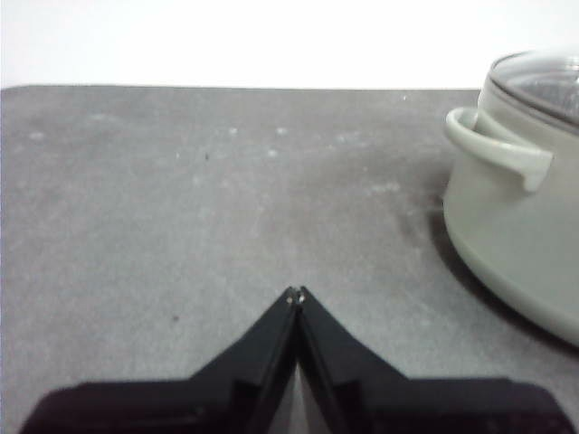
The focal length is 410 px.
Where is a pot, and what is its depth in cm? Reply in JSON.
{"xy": [511, 198], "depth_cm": 24.5}
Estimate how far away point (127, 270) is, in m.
0.31
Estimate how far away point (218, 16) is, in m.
0.65
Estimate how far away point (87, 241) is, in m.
0.33
